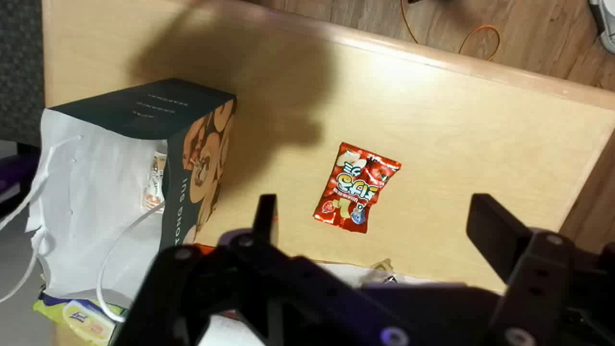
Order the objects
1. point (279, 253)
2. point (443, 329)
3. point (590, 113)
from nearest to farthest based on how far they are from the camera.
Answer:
point (443, 329) < point (279, 253) < point (590, 113)

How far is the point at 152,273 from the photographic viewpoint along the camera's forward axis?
3.88 inches

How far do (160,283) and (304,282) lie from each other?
39 mm

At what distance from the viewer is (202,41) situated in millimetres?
538

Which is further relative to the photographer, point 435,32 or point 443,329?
point 435,32

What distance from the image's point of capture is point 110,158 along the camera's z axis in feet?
1.420

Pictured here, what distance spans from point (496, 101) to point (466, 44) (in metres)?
0.836

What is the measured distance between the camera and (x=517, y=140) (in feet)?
1.804

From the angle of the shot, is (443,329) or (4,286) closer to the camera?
(443,329)

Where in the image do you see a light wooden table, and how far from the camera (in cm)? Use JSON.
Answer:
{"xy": [441, 124], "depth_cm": 55.1}

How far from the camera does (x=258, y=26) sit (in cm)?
52.5

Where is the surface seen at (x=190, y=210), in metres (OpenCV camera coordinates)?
(-0.159, 0.049, 0.467)

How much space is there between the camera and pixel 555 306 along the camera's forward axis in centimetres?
8.0

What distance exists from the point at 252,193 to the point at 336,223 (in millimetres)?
158

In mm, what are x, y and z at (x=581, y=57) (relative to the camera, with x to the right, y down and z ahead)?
(944, -404, 1227)

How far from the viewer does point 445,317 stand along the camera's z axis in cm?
8.5

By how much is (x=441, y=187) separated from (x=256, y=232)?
0.523 meters

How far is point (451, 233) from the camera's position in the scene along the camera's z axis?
24.26 inches
